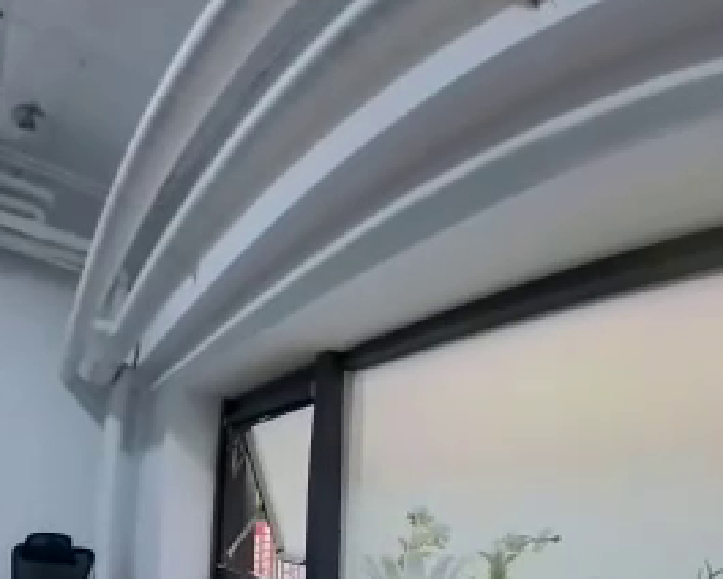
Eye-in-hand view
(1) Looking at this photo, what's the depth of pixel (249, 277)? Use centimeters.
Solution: About 139.4 centimeters
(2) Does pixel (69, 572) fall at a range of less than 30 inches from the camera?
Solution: No
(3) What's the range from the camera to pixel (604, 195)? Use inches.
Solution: About 26.1 inches
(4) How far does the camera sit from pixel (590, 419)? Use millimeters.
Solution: About 745 millimeters
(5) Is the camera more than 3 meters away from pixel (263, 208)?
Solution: No
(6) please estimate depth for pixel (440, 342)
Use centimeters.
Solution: About 112.9 centimeters
